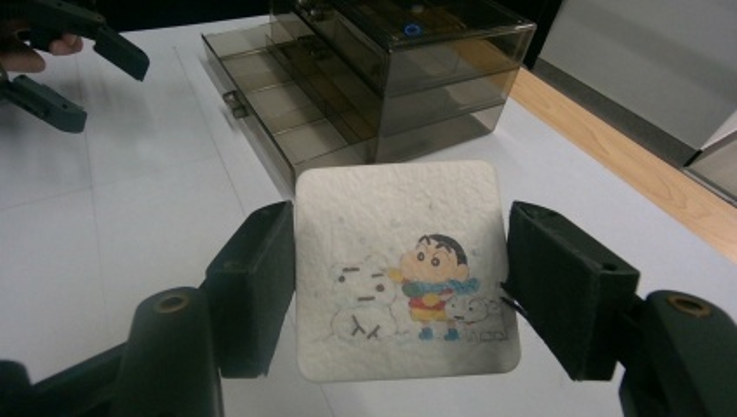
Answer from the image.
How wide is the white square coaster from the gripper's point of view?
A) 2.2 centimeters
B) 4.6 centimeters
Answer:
B
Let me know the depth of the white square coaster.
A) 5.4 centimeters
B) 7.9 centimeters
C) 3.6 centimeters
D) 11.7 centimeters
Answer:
B
